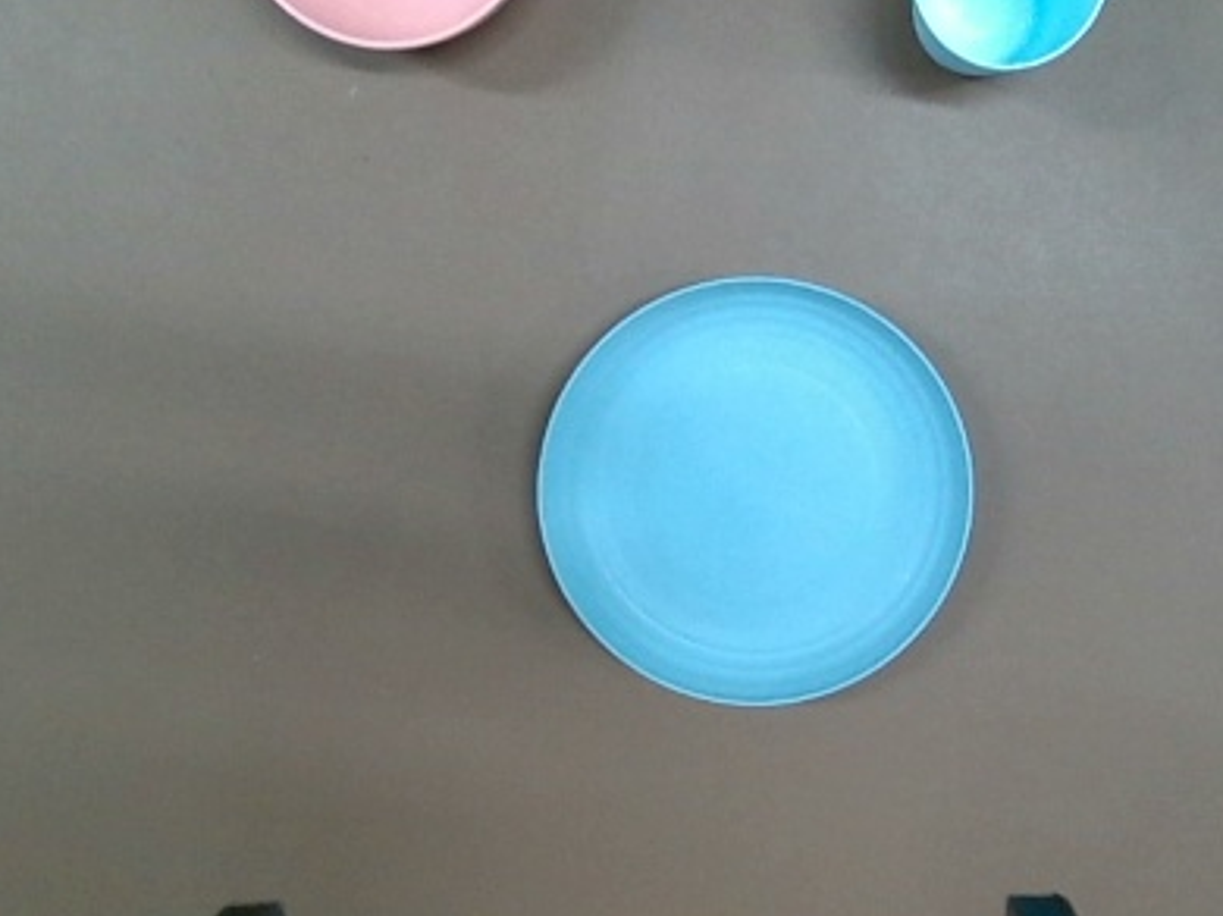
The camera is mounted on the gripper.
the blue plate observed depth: 23 inches.
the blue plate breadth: 8 inches.
